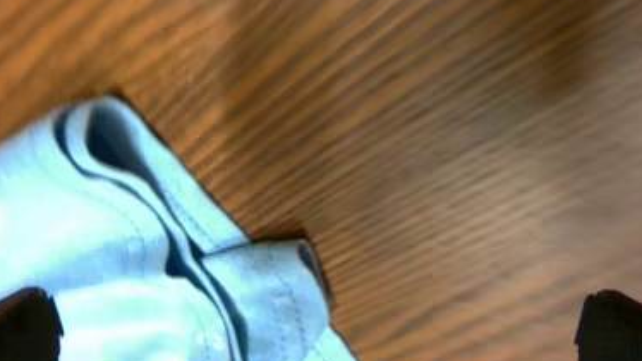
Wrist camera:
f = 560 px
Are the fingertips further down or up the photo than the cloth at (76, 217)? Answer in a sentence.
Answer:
The fingertips are further down in the photo.
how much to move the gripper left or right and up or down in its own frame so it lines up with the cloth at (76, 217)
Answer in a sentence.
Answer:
The gripper should go 75mm to the left and 29mm down.
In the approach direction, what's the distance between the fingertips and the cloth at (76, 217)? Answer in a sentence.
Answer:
The cloth is 70mm ahead.
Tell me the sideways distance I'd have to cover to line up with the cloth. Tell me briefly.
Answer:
75mm to the left, approximately.
